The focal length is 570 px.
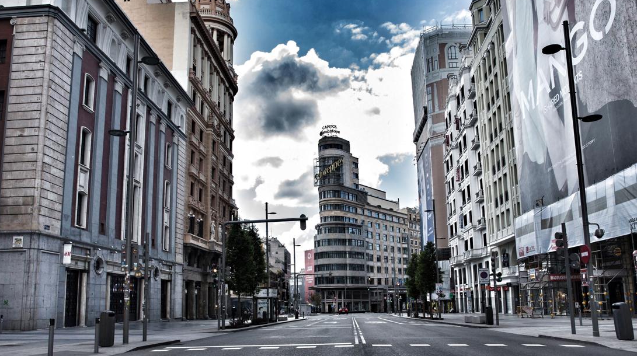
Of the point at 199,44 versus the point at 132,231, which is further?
the point at 199,44

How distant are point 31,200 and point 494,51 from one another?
153 ft

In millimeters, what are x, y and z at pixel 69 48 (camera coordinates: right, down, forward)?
(-13426, -6976, 30803)

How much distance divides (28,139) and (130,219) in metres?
11.0

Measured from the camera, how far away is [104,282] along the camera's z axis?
34429mm

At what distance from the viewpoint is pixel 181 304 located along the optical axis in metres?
49.4

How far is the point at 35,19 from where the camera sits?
28980 millimetres

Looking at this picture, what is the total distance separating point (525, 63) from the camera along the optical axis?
4516 centimetres

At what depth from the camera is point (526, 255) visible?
1821 inches

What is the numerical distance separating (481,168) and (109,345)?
174 feet

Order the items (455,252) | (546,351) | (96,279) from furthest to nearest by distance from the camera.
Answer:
(455,252) → (96,279) → (546,351)

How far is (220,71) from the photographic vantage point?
6625cm

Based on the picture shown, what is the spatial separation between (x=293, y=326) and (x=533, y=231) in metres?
20.6

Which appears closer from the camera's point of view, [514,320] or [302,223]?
[302,223]

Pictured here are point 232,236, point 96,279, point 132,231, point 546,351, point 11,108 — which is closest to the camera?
point 546,351

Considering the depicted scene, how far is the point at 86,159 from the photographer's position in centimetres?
3309

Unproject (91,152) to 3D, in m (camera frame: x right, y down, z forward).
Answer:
(-13.38, -1.50, 33.63)

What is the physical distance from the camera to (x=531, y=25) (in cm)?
4379

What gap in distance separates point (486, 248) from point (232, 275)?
96.5ft

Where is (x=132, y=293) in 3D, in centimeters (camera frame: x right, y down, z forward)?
(-1300, 807, 3975)

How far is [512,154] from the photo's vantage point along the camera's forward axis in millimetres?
53268

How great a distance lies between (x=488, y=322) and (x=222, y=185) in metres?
39.8

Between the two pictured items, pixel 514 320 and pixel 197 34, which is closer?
pixel 514 320
